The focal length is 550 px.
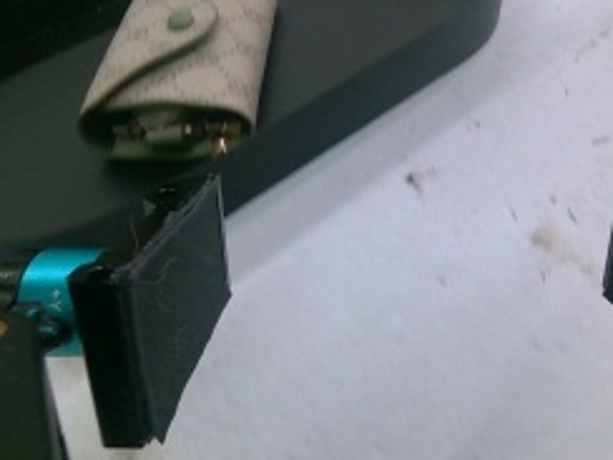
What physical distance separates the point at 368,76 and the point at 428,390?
114mm

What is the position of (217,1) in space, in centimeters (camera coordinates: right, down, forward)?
(-3.8, -9.9, 23.6)

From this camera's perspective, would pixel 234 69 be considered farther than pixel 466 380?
Yes

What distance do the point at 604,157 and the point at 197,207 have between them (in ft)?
0.575

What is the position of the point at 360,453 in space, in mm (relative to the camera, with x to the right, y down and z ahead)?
(15, 60, 148)

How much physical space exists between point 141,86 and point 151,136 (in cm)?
1.9

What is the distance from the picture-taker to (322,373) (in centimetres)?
16.3

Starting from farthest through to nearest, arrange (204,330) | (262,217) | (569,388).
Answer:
1. (262,217)
2. (569,388)
3. (204,330)

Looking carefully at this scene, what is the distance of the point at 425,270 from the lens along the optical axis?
0.180 m

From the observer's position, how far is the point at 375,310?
6.81 inches

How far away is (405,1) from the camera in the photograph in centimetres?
27.1

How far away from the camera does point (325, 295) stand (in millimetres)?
178

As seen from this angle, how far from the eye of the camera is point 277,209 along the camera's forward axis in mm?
201

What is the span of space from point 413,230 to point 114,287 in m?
0.134

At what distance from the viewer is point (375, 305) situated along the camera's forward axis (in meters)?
0.174

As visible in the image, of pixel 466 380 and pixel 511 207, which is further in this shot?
pixel 511 207

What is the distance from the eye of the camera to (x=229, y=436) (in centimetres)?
15.5

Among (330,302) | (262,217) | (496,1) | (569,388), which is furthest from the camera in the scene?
(496,1)

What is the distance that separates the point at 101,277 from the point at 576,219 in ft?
0.548

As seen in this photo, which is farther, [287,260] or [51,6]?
[51,6]

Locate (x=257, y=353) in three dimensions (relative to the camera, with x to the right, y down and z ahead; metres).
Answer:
(-0.014, 0.037, 0.168)

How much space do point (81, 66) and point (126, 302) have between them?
8.50 inches

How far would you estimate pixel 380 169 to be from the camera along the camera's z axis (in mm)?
208
